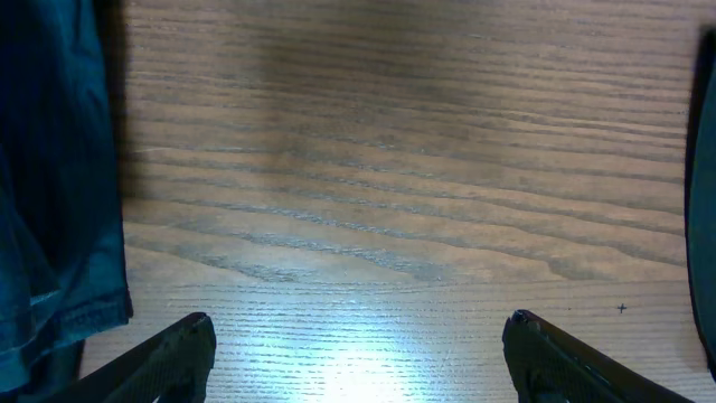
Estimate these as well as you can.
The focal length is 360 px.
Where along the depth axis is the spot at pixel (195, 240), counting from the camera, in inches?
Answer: Estimated at 7.6 inches.
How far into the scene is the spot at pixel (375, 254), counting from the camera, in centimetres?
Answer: The depth is 20.3 centimetres.
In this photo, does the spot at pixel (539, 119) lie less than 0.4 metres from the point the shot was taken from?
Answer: yes
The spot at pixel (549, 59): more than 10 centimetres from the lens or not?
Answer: yes
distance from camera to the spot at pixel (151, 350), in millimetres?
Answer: I'd estimate 70 millimetres.
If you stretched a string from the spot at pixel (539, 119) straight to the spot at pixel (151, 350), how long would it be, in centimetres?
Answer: Straight line: 21.0 centimetres.
